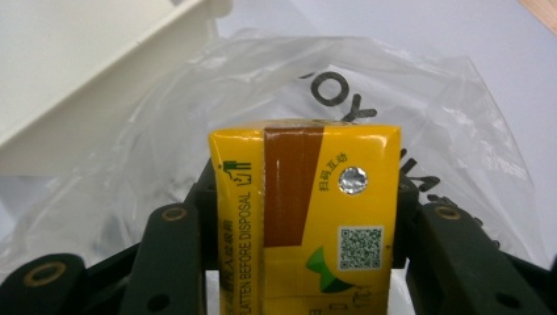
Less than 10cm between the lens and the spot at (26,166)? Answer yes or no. No
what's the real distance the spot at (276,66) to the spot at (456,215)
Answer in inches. Approximately 4.0in.
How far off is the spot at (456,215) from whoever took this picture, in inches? The spot at (456,215) sits about 2.9in away.
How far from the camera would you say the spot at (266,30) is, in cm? Around 23.1cm.
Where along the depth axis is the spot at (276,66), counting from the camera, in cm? I'd estimate 14.0cm.
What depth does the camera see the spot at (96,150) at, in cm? About 15.8cm.
